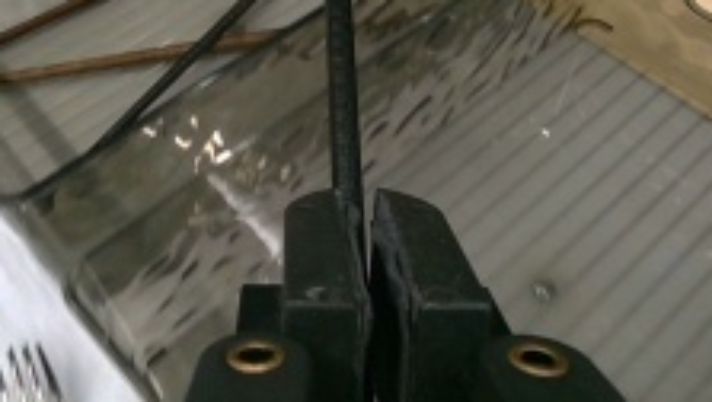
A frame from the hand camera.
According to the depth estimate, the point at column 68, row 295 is 16.9 cm from the camera.
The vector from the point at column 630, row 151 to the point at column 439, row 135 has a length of 7.6 cm.
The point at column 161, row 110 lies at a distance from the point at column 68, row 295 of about 6.1 cm.
